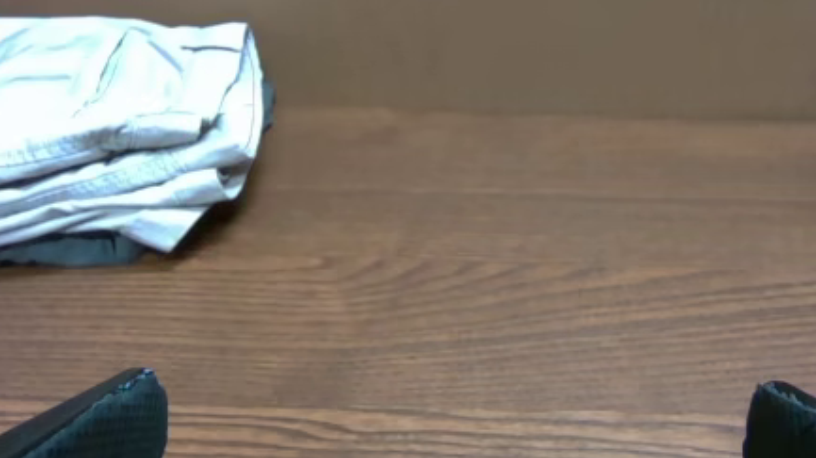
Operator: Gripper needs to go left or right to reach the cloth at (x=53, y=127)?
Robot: To grasp the cloth at (x=53, y=127), the jaws have to slide left.
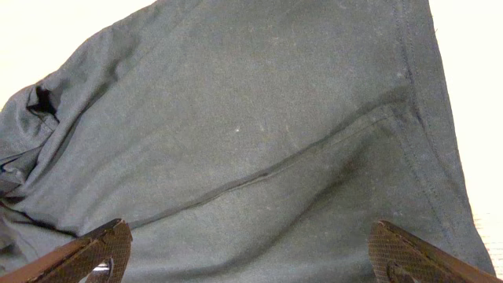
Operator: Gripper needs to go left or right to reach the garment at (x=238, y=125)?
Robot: To grasp the garment at (x=238, y=125), the jaws have to slide left.
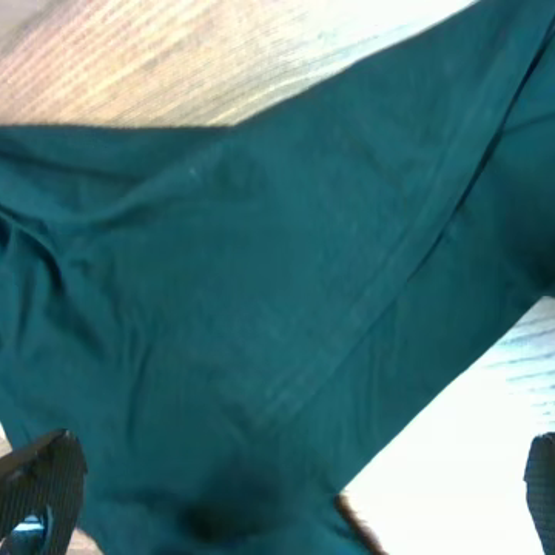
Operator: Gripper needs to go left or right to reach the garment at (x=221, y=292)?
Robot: To grasp the garment at (x=221, y=292), the jaws have to slide left.
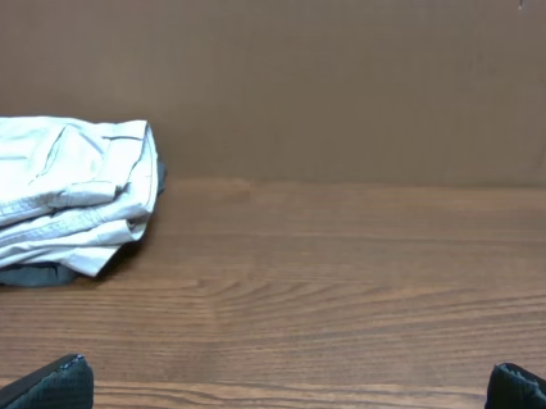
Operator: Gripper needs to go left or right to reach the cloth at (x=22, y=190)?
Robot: To grasp the cloth at (x=22, y=190), the jaws have to slide left.
